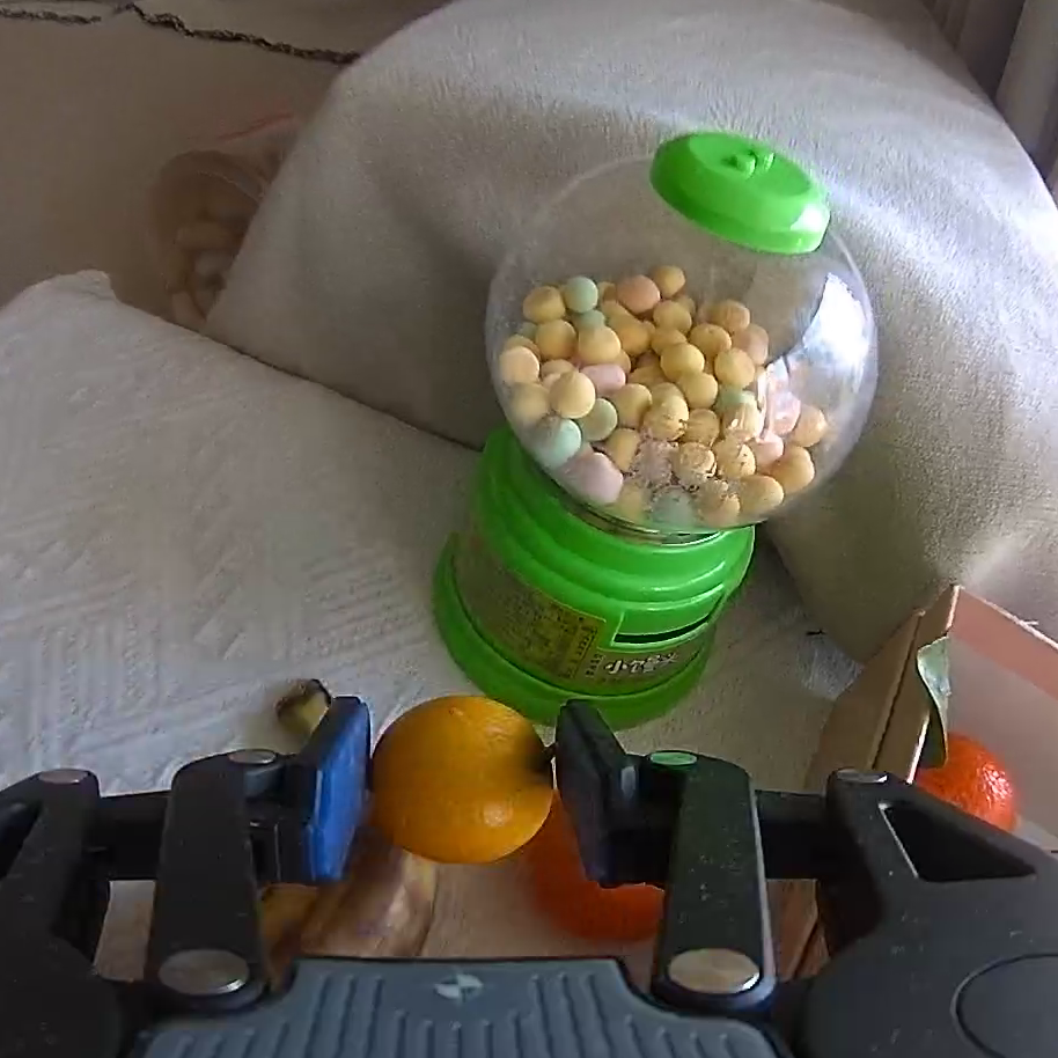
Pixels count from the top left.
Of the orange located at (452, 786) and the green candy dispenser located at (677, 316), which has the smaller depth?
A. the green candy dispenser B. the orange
B
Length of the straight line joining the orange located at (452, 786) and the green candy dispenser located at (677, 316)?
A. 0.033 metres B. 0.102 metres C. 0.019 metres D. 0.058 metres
B
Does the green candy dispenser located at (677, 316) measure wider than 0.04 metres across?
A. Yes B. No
A
